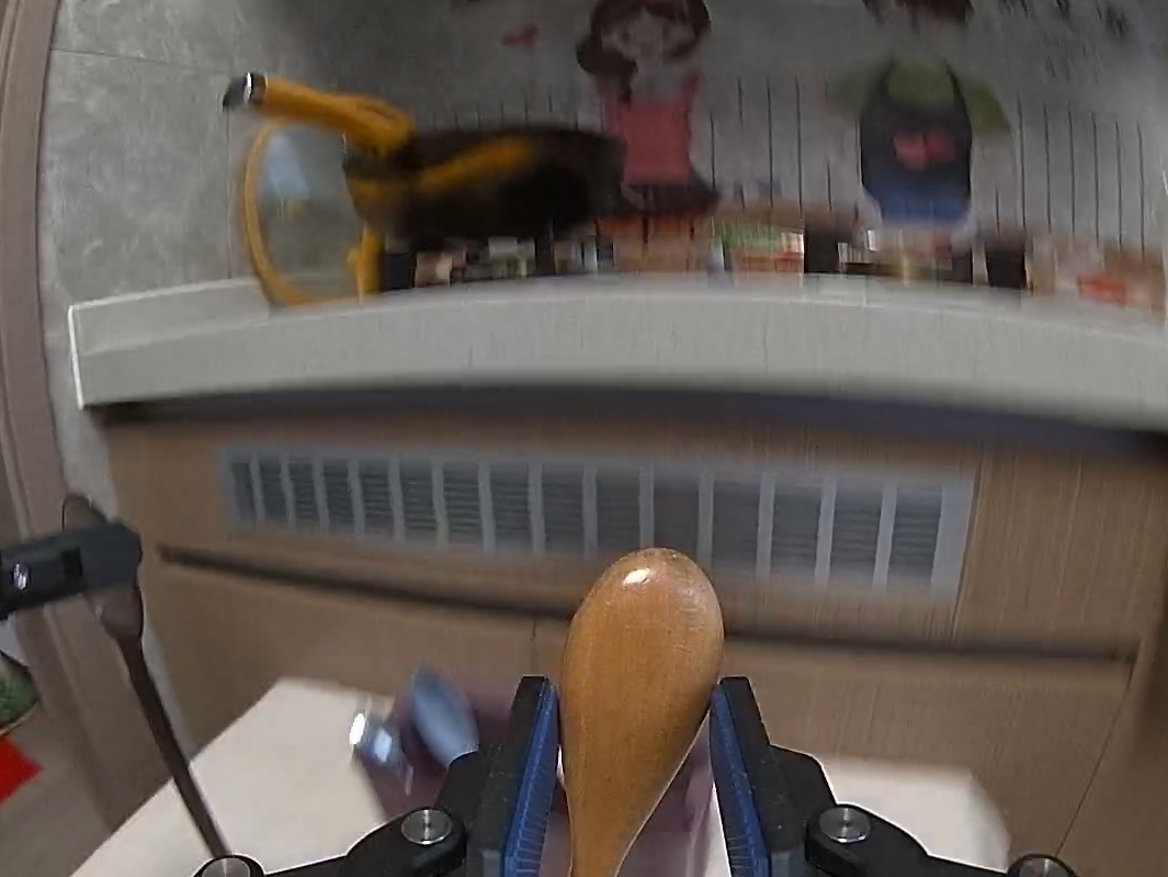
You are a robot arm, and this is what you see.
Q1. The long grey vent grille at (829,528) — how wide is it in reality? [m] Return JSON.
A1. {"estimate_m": 0.066}

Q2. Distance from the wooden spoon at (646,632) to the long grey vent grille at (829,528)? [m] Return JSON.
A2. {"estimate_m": 0.301}

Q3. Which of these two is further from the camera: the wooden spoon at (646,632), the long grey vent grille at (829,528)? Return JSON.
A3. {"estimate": "long grey vent grille"}

